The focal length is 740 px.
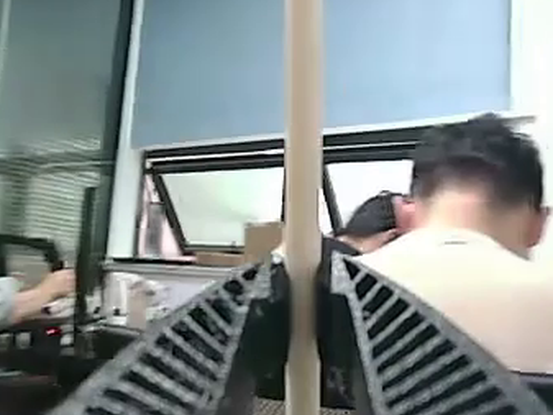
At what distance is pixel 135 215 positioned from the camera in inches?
160.75

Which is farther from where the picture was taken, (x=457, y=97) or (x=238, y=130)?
(x=238, y=130)

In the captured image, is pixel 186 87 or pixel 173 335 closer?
pixel 173 335

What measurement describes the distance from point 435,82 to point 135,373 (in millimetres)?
2901

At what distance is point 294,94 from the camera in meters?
0.131

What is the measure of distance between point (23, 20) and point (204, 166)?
4.453 feet

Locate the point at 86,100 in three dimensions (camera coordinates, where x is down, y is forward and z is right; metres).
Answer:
(-0.592, 4.209, -1.044)

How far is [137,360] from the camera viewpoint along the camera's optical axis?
0.106 metres

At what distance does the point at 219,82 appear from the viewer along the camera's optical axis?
12.400 feet

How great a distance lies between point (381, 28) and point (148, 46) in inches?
63.83

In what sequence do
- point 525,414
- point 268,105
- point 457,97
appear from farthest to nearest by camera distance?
point 268,105 → point 457,97 → point 525,414

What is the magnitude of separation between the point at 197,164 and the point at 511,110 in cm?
147.5

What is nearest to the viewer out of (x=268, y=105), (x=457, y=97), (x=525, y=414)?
(x=525, y=414)

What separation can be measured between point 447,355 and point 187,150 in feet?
12.365

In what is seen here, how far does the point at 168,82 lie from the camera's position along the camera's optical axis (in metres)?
4.064

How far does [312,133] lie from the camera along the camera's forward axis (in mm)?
132

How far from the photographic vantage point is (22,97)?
3960mm

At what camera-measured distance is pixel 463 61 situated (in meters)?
2.803

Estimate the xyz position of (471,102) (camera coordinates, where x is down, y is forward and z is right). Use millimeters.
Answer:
(-397, 2763, 742)

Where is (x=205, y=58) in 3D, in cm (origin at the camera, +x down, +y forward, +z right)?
(-77.5, 387.1, -36.7)

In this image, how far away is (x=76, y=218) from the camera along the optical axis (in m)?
4.175

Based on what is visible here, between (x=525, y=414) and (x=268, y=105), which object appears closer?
(x=525, y=414)

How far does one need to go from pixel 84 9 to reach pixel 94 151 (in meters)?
0.793
